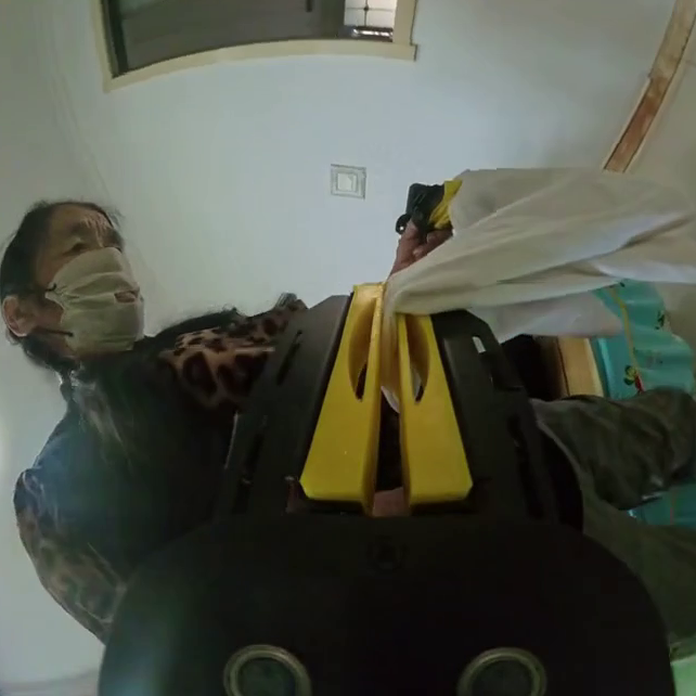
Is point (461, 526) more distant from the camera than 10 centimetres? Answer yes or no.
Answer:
No
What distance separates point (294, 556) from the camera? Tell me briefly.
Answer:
I'd estimate 4.8 centimetres.
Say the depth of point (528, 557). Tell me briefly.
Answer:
It's 4.1 centimetres away.
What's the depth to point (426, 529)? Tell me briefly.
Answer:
4.9 centimetres from the camera.
